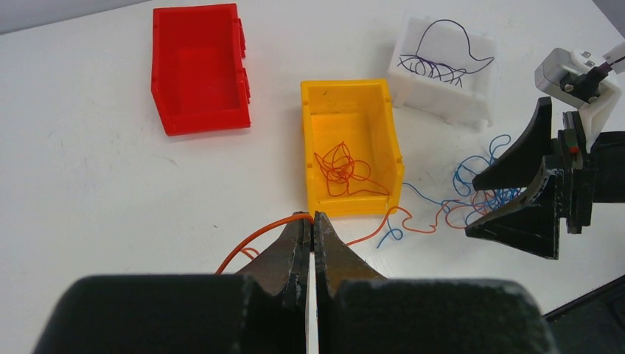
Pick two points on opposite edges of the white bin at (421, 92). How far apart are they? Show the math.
Actual size ≈ 13.1 cm
Edge pixels: (435, 114), (460, 27)
Size in the image = √((460 − 435)² + (114 − 27)²) = 91 px
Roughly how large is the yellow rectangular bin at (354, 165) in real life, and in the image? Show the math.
Actual size ≈ 18.1 cm
Edge pixels: (350, 80), (355, 214)
Size in the image = √((355 − 350)² + (214 − 80)²) = 134 px
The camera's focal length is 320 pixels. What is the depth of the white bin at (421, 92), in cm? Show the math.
Depth = focal length × actual size ÷ size in the image = 320 × 13.1 ÷ 91 = 46.1 cm
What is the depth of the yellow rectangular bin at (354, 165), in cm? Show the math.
Depth = focal length × actual size ÷ size in the image = 320 × 18.1 ÷ 134 = 43.2 cm
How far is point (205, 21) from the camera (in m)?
0.477
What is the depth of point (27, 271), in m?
0.408
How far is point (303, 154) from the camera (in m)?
0.481
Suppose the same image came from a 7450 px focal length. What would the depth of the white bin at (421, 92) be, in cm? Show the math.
Depth = focal length × actual size ÷ size in the image = 7450 × 13.1 ÷ 91 = 1072.5 cm
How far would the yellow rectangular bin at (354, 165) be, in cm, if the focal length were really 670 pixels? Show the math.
Depth = focal length × actual size ÷ size in the image = 670 × 18.1 ÷ 134 = 90.5 cm
